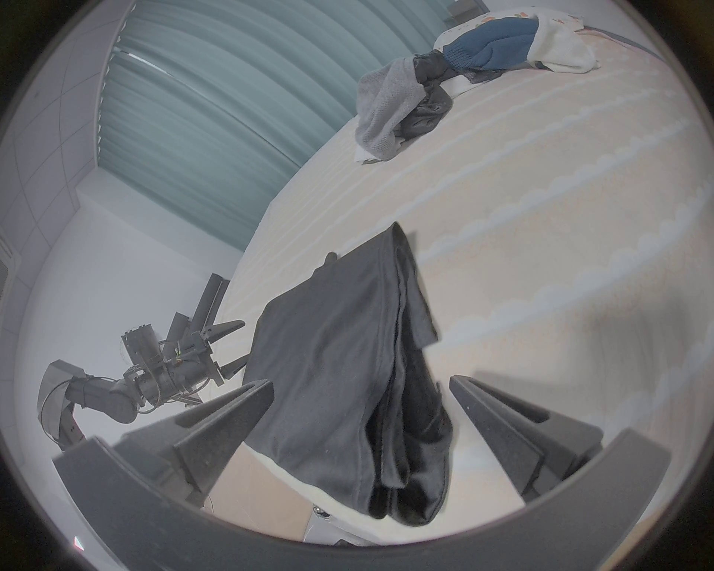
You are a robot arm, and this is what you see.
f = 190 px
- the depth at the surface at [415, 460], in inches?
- The depth is 3.4 in.
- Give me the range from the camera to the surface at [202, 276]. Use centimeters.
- I'd say 215.3 cm.
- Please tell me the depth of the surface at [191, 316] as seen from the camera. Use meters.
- Around 1.942 m.
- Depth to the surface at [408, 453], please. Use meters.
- Around 0.090 m.
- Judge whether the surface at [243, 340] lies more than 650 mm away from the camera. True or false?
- false
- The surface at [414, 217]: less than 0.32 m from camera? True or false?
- true
